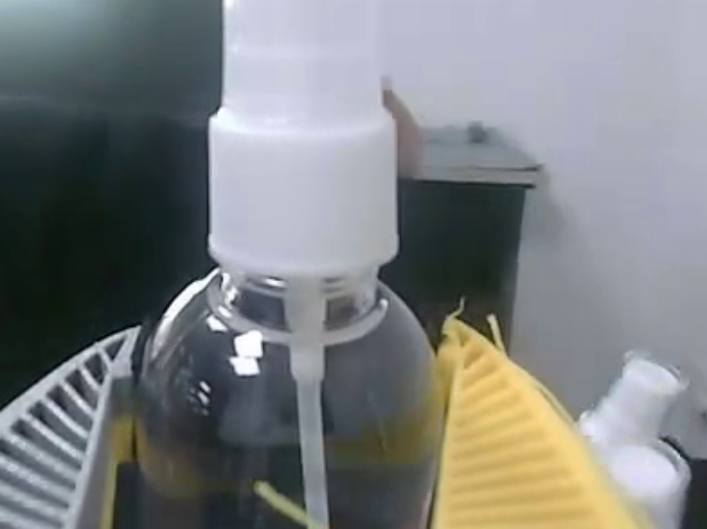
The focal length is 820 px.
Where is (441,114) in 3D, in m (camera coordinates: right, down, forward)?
(0.204, -0.349, 1.914)

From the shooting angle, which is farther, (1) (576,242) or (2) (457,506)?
(1) (576,242)

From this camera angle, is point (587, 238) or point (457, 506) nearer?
point (457, 506)

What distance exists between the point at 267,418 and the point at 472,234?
1750 millimetres

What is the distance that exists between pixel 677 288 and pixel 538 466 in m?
1.693

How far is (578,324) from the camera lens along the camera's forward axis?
187.8 centimetres

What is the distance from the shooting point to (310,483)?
0.112 m

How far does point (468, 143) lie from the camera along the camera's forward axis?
193.0cm

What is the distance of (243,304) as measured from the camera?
0.368 feet

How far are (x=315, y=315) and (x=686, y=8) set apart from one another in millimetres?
1601

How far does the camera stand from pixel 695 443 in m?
1.701

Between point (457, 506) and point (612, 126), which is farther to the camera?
point (612, 126)

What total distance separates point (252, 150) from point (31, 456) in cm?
4.6

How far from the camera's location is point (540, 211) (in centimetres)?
184.2

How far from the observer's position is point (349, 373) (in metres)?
0.112

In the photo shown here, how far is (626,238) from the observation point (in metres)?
1.762

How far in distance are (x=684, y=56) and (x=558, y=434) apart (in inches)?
63.26

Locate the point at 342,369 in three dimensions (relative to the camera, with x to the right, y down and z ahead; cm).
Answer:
(-0.2, 1.4, 11.2)

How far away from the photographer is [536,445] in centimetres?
10.6

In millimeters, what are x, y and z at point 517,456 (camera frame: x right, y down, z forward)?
(20, 23, 106)

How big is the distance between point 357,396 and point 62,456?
39mm
